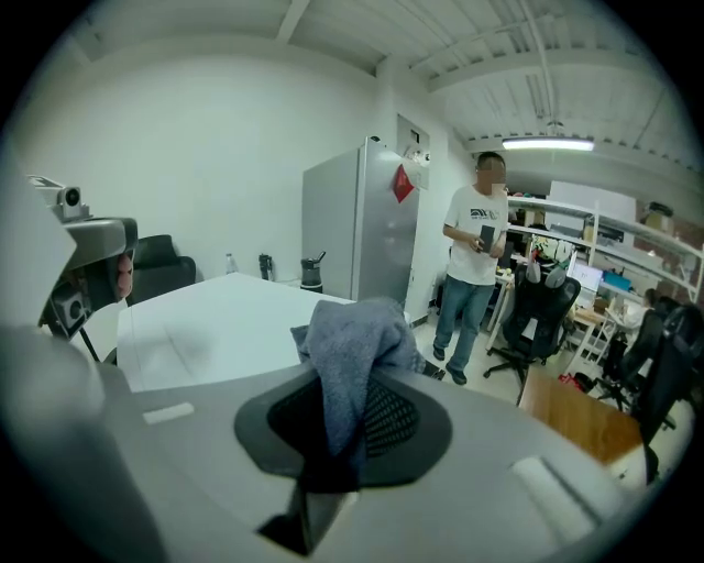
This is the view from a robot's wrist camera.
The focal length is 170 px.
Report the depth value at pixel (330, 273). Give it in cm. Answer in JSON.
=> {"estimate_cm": 88.5}
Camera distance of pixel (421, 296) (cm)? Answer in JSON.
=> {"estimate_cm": 185.2}
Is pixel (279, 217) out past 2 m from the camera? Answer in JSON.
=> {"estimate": false}
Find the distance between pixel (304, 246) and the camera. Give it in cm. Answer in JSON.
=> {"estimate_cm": 106.3}
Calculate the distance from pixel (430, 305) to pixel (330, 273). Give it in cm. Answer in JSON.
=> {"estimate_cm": 210.7}
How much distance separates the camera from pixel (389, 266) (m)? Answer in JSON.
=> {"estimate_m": 0.870}
